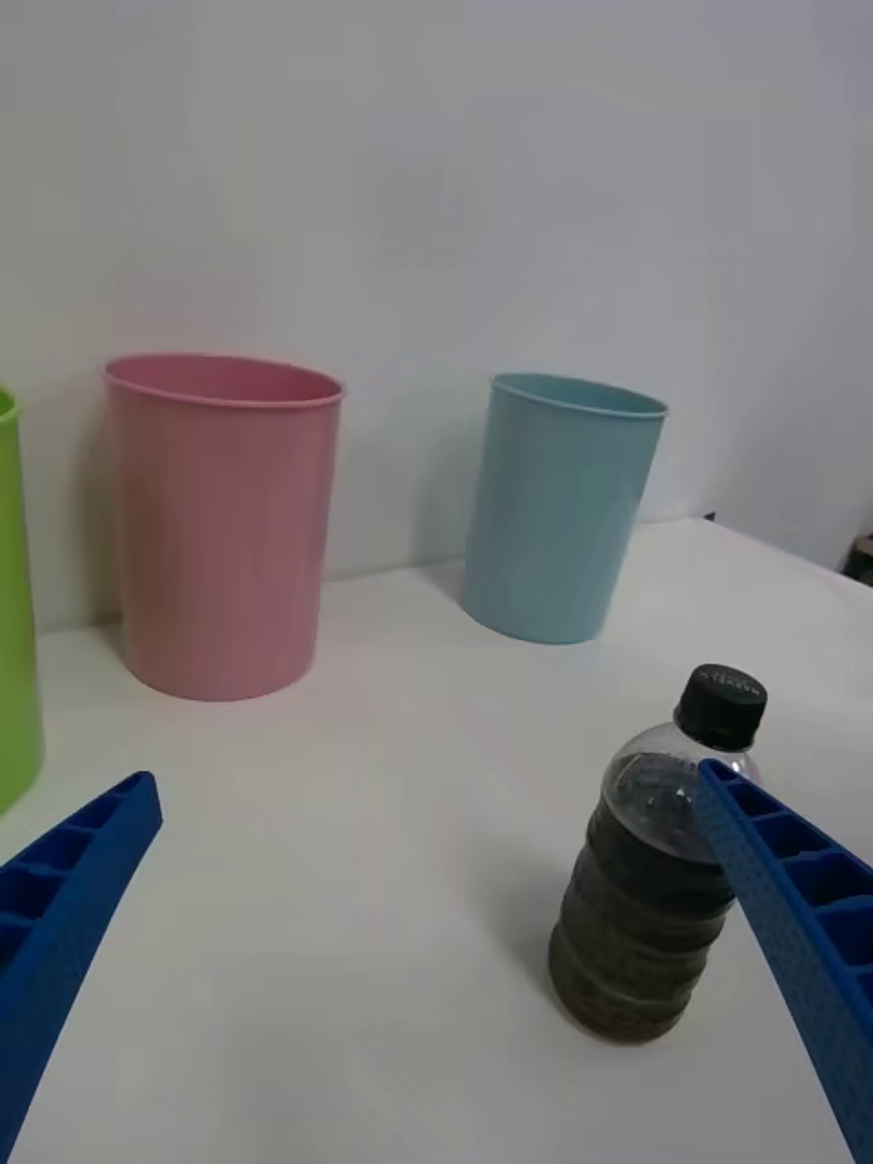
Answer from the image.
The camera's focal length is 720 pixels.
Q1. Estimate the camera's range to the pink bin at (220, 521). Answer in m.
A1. Its depth is about 0.463 meters.

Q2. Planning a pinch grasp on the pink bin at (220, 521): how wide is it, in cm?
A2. I'd put it at 14.3 centimeters.

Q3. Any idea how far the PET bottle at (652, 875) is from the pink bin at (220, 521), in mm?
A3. Around 327 millimeters, point to point.

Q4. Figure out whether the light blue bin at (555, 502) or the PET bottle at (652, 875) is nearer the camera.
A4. The PET bottle, by the look of it.

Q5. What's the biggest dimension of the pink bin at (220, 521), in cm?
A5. Probably 26.6 centimeters.

